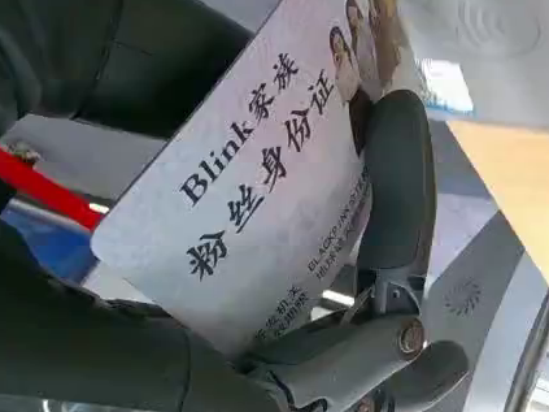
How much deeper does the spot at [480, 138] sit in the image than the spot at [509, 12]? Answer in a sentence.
Depth-wise, the spot at [480, 138] exceeds the spot at [509, 12] by 0.110 m.
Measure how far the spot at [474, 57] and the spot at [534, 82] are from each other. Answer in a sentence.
A string stretched from the spot at [474, 57] to the spot at [534, 82] would measure 0.019 m.
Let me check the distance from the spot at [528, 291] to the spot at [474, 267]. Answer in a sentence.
The spot at [474, 267] lies at a distance from the spot at [528, 291] of about 0.152 m.
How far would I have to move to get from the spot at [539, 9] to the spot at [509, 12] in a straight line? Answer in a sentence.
A straight line from the spot at [539, 9] to the spot at [509, 12] would be 0.008 m long.
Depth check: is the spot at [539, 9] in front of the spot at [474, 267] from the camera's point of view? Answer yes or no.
yes
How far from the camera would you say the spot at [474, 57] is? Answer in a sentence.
The image puts the spot at [474, 57] at a depth of 0.162 m.
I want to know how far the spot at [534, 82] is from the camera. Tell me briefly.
The spot at [534, 82] is at a depth of 0.157 m.
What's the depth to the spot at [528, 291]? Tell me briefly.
The spot at [528, 291] sits 1.300 m from the camera.
